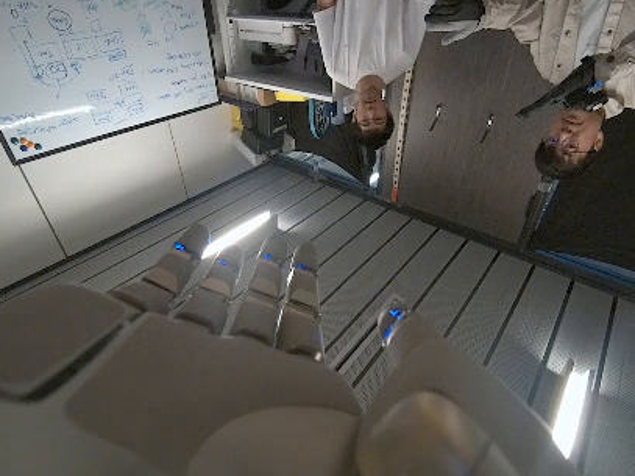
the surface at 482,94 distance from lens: 1.8 m.
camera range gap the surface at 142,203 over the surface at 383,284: 0.4 m.
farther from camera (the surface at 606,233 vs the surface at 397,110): The surface at 397,110.
